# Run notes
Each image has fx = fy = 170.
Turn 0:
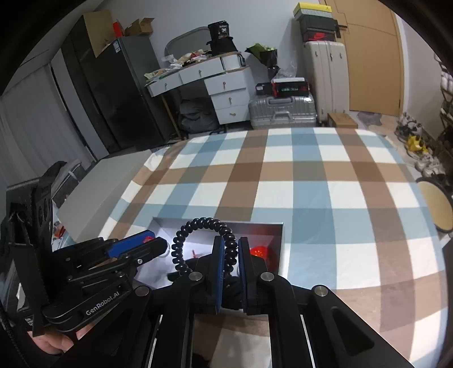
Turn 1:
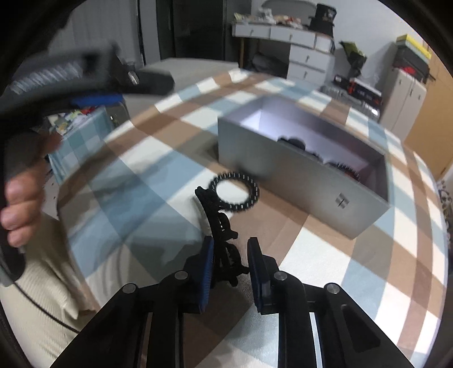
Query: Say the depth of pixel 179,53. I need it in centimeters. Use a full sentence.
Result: The picture puts pixel 179,53 at a depth of 163.0 cm.
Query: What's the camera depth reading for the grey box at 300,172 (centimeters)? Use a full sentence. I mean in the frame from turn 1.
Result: The picture puts the grey box at 300,172 at a depth of 14.5 cm.
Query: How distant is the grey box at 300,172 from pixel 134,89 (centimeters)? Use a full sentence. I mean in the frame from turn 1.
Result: The straight-line distance between pixel 134,89 and the grey box at 300,172 is 14.2 cm.
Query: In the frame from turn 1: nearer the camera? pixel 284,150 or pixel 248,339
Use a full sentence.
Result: Between pixel 284,150 and pixel 248,339, the one closer to the camera is pixel 248,339.
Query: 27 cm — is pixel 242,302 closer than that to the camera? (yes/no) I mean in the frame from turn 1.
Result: yes
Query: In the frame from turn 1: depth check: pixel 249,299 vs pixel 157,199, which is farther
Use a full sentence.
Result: Seen from the camera, of pixel 249,299 and pixel 157,199 the further one is pixel 157,199.
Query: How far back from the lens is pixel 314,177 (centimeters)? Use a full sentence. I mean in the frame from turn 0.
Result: Pixel 314,177 is at a depth of 29.5 cm.
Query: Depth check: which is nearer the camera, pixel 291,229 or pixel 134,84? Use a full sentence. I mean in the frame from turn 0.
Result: Of pixel 291,229 and pixel 134,84, the shallower in depth is pixel 291,229.
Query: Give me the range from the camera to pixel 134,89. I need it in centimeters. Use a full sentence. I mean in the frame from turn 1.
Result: Pixel 134,89 has a depth from the camera of 7.6 cm.
